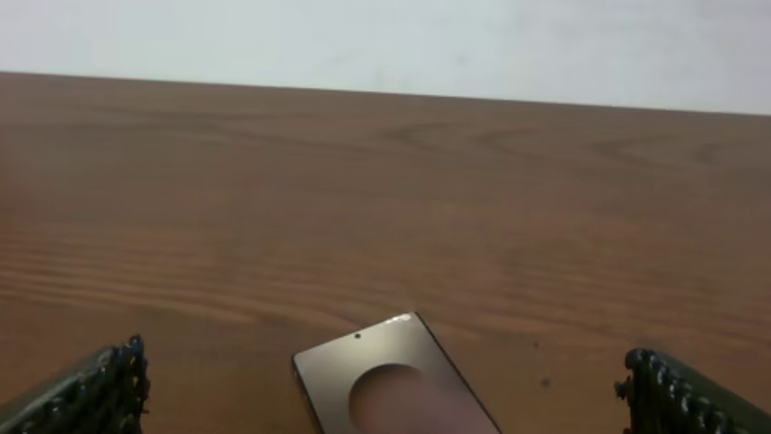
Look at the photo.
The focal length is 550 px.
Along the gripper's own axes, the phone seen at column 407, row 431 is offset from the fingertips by 0.004 metres right, 0.143 metres down and 0.108 metres forward.
